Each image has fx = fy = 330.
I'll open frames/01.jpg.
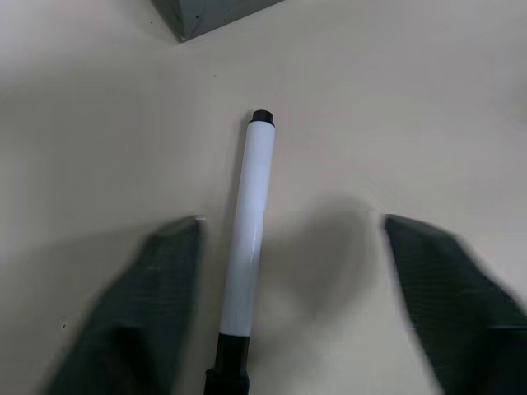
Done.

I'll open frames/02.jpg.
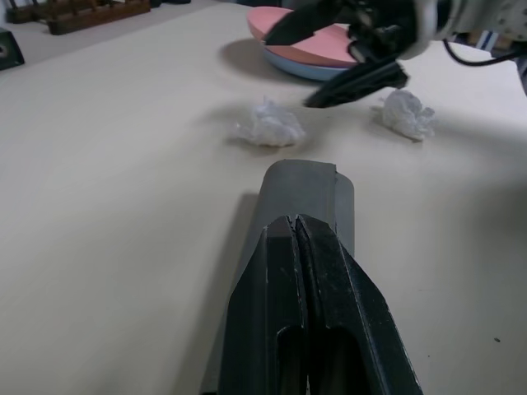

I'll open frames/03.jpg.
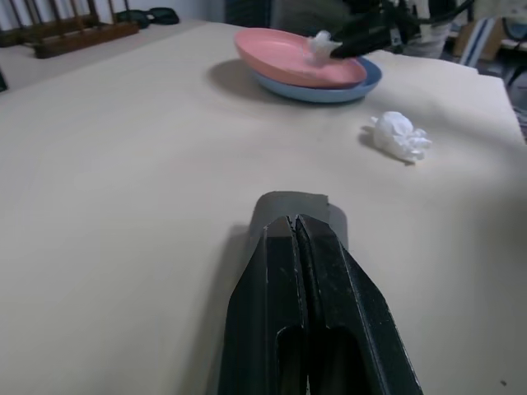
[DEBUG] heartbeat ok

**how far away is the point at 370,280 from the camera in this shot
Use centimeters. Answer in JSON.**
{"result_cm": 7}

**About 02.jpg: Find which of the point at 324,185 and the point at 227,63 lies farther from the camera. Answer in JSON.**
{"result": "point at 227,63"}

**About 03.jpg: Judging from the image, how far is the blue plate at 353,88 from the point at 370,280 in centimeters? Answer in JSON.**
{"result_cm": 40}

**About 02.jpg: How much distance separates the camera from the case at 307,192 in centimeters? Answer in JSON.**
{"result_cm": 20}

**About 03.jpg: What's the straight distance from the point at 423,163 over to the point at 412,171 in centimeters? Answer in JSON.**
{"result_cm": 2}

